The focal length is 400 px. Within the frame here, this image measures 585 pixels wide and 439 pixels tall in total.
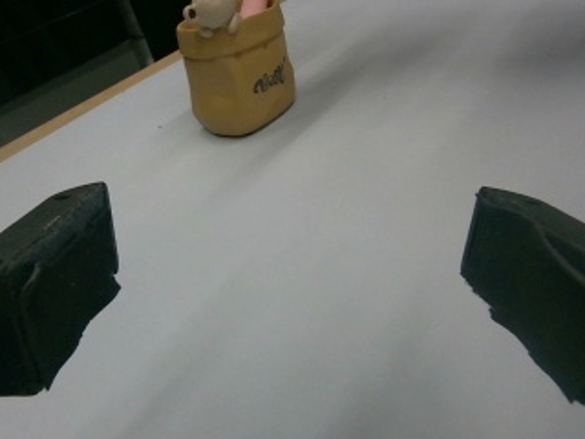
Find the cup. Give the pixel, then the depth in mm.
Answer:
(240, 77), 270 mm

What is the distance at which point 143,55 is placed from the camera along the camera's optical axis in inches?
66.77

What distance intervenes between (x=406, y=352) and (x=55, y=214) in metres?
0.128

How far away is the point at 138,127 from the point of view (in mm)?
350

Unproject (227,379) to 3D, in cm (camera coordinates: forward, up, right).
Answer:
(15.4, -6.3, -2.6)

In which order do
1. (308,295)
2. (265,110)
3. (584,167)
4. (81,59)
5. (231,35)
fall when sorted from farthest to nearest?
(81,59)
(265,110)
(231,35)
(584,167)
(308,295)

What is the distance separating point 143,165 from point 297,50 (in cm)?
22.1

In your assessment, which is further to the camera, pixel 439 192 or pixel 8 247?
pixel 439 192

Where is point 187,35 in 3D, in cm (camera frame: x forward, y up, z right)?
(26.0, 12.3, -7.0)

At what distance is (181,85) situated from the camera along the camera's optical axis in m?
0.412

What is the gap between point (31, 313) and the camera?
0.215 feet

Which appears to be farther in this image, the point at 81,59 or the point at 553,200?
the point at 81,59

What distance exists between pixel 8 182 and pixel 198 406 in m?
0.287

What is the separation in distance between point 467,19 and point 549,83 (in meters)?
0.154

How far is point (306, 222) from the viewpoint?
8.52 inches

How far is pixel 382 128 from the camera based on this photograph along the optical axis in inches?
10.77

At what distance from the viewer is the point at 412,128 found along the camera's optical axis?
267mm

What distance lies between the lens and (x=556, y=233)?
0.074m
